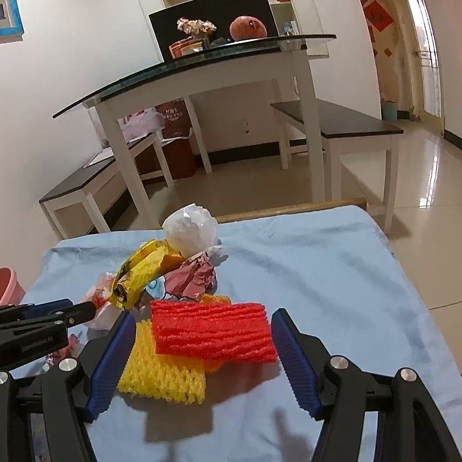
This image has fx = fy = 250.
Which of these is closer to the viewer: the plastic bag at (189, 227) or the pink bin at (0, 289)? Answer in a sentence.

Checking the plastic bag at (189, 227) against the pink bin at (0, 289), the one with less depth is the plastic bag.

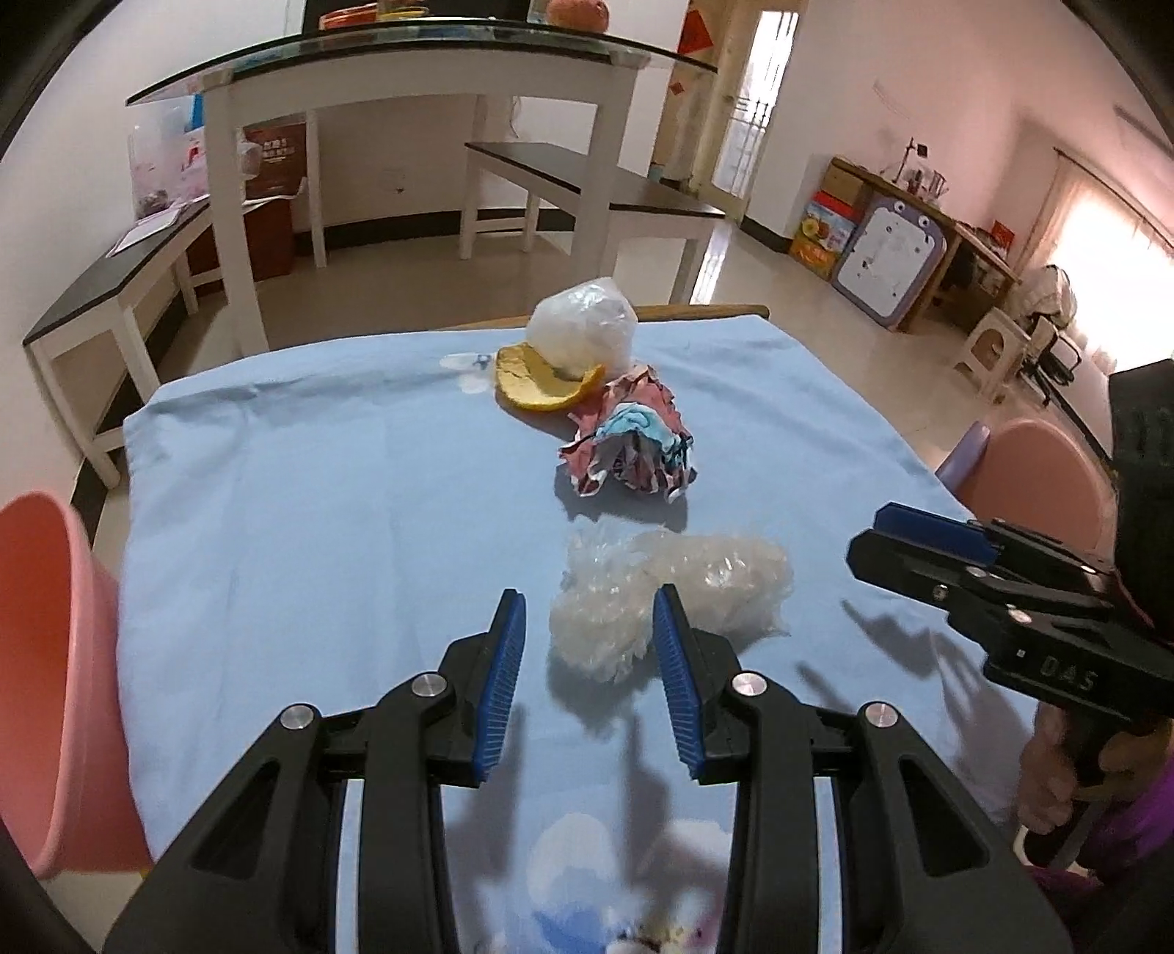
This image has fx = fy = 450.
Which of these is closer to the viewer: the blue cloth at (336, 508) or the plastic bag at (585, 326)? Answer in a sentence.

Checking the blue cloth at (336, 508) against the plastic bag at (585, 326), the one with less depth is the blue cloth.

